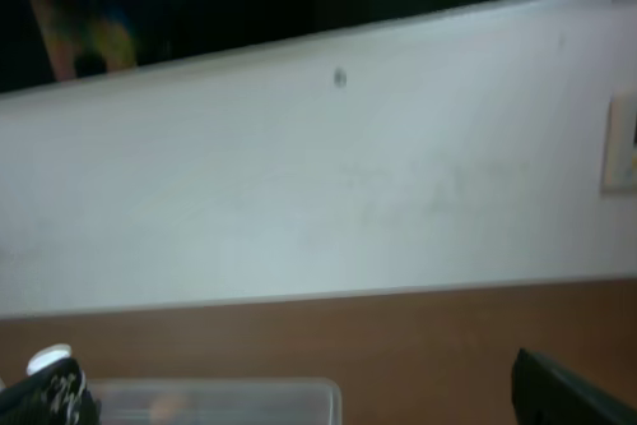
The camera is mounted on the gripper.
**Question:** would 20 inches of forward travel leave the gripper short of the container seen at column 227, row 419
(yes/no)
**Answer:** no

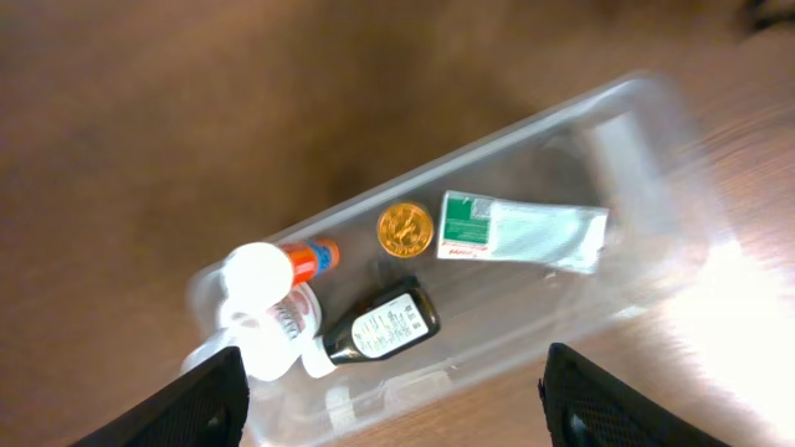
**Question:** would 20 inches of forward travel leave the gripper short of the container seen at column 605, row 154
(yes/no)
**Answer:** no

